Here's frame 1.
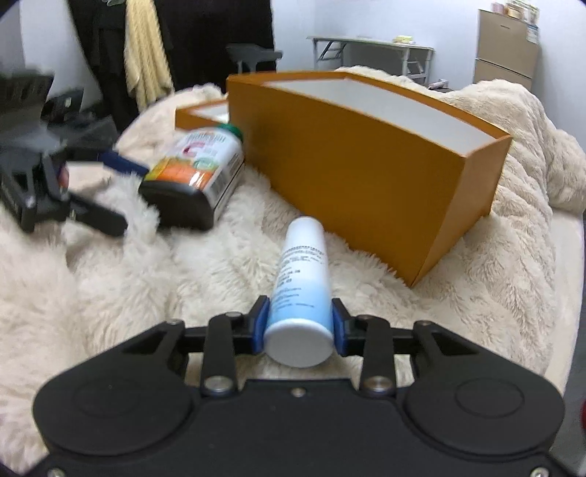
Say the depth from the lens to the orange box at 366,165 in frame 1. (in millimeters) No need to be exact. 187 millimeters or so.
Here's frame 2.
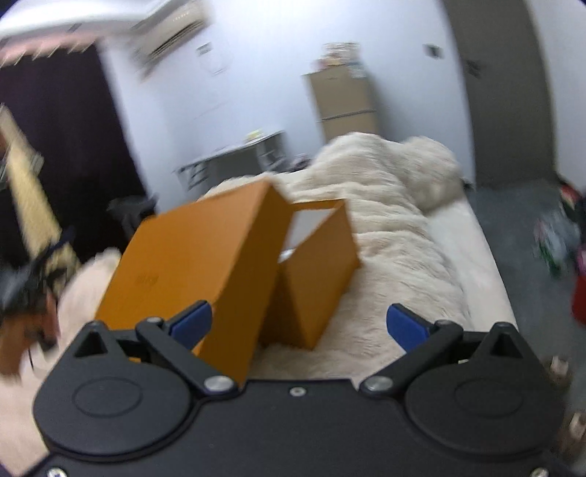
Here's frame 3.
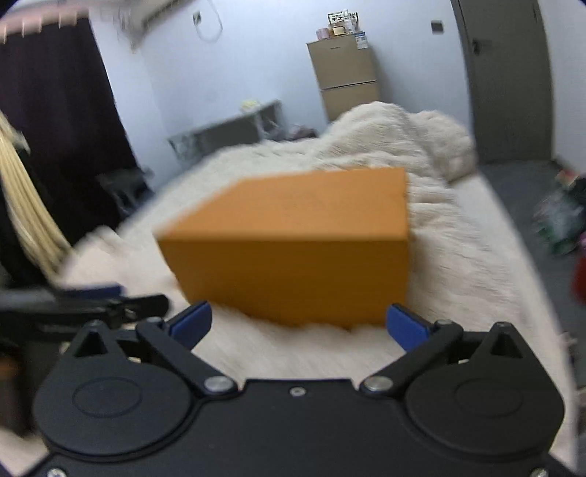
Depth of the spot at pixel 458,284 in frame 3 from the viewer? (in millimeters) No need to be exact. The spot at pixel 458,284 in frame 3 sits about 303 millimeters away.
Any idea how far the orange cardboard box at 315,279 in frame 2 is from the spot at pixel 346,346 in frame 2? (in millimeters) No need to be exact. About 83 millimeters.
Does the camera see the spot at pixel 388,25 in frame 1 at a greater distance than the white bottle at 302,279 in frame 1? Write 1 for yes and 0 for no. 1
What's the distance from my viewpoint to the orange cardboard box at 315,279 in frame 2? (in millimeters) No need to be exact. Looks like 298 millimeters.
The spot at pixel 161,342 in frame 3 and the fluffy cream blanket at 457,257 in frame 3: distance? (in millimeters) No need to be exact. About 371 millimeters, straight-line.
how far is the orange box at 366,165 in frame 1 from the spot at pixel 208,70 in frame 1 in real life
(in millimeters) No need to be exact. About 2010 millimeters.
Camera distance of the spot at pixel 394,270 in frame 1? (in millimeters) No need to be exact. I'd estimate 210 millimeters.
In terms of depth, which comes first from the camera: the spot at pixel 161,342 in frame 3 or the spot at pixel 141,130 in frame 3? The spot at pixel 161,342 in frame 3 is nearer the lens.
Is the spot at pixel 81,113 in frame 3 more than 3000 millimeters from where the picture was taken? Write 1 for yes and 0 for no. 0
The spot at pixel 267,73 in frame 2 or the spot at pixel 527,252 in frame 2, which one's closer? It's the spot at pixel 527,252 in frame 2.
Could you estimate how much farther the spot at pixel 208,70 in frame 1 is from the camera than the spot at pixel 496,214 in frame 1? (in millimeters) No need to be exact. I'd say 1315 millimeters.
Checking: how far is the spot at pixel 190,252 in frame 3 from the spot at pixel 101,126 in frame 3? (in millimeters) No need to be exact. About 2212 millimeters, straight-line.
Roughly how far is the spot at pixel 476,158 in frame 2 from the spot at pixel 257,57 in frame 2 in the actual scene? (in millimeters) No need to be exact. 1981 millimeters or so.
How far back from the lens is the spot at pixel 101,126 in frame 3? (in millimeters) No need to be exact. 1635 millimeters from the camera.
